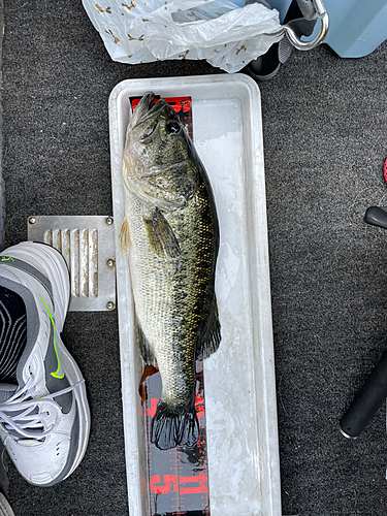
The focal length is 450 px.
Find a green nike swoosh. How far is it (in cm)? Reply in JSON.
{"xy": [55, 345], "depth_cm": 49.8}
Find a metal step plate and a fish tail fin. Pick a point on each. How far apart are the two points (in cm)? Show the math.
Metal step plate: pixel (83, 256), depth: about 54.5 cm
Fish tail fin: pixel (174, 426), depth: about 47.2 cm
Gap across the image: about 21.4 cm
Depth gap = 54.5 - 47.2 = 7.3 cm
Total distance = sqrt(gap across the image^2 + depth gap^2) = sqrt(21.4^2 + 7.3^2) = 22.6 cm
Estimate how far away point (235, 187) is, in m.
0.538
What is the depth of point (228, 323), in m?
0.536
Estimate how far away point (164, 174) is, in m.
0.429
